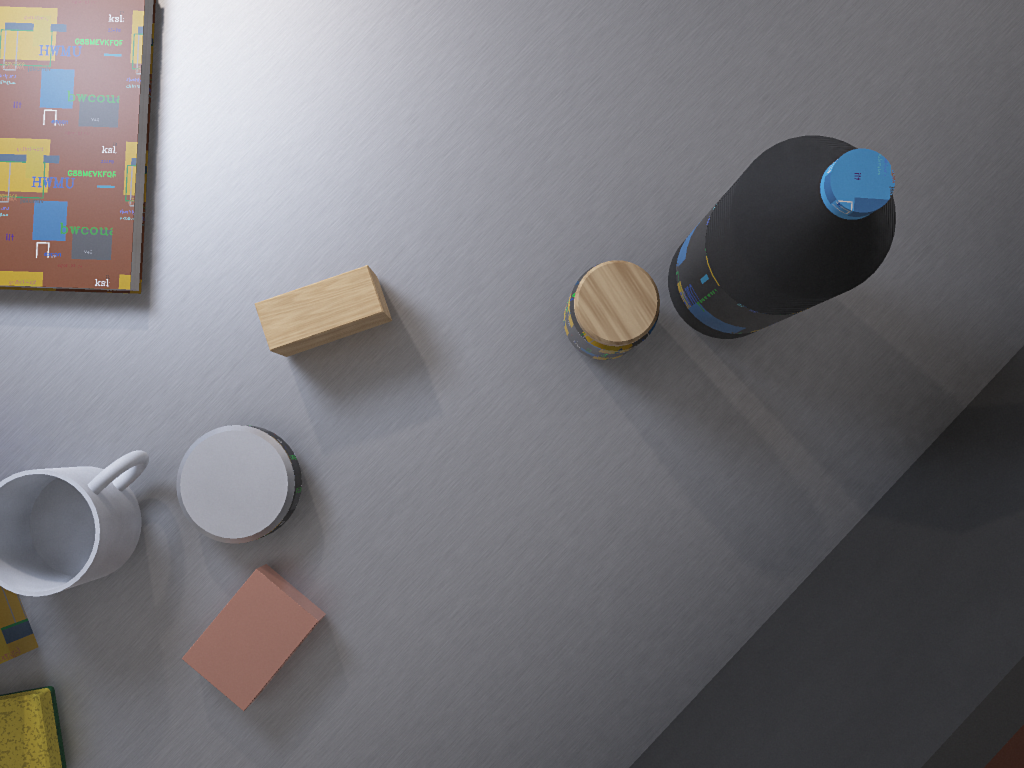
the can near (238, 483) z-depth = 0.756 m
the jar near (611, 310) z-depth = 0.690 m
the bottle near (785, 237) z-depth = 0.538 m
the surface at (72, 414) z-depth = 0.794 m
the block near (253, 636) z-depth = 0.754 m
the surface at (54, 128) z-depth = 0.781 m
nearest pick (the surface at (882, 230), the surface at (1015, 258)) = The surface at (882, 230)
